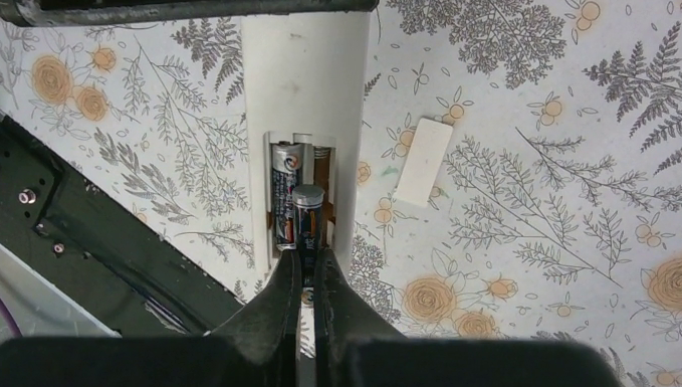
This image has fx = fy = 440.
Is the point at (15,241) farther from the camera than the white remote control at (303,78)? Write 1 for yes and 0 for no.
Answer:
1
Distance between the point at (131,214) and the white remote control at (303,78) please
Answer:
approx. 12.0 inches
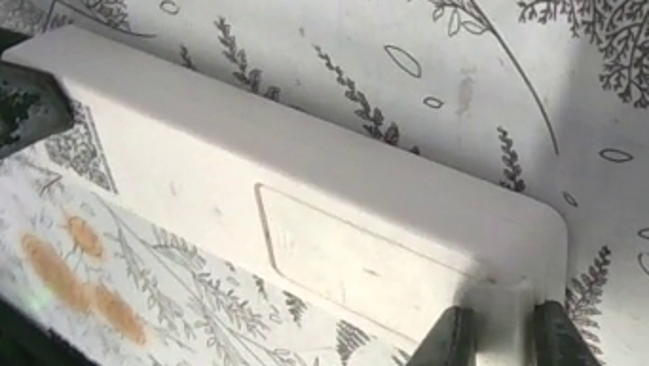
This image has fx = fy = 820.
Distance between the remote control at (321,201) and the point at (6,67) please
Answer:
approx. 3.3 inches
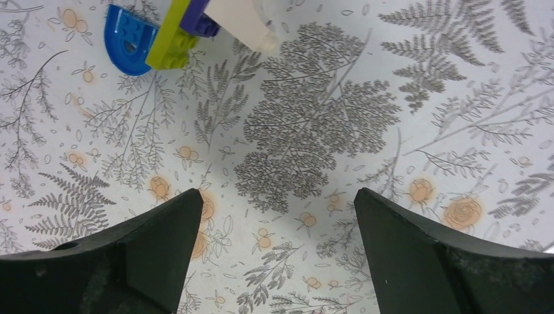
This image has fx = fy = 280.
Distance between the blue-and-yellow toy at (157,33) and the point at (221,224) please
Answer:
approx. 6.4 inches
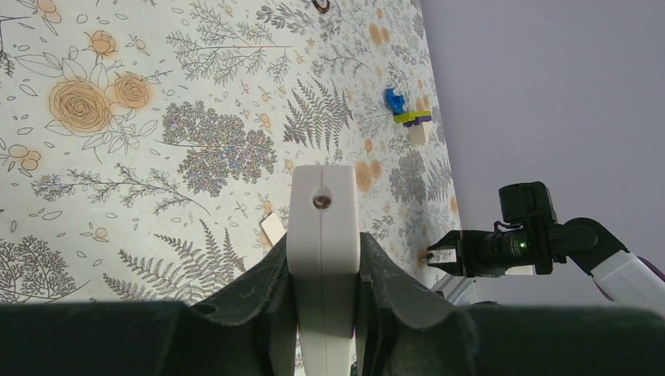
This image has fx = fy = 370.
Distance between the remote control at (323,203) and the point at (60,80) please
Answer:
approx. 10.1 inches
